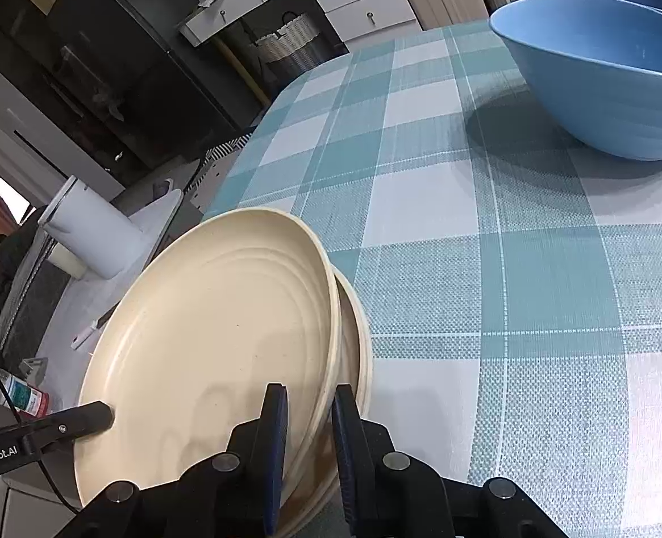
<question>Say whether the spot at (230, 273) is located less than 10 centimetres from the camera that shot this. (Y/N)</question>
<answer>N</answer>
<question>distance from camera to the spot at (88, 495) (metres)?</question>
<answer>around 0.121 metres</answer>
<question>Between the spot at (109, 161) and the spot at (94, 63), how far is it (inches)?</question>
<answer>around 37.5 inches</answer>
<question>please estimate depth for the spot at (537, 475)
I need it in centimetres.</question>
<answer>around 10.5 centimetres</answer>
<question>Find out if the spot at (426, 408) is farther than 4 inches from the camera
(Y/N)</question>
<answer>Y</answer>
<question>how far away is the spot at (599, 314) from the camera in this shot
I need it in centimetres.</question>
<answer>around 13.0 centimetres</answer>
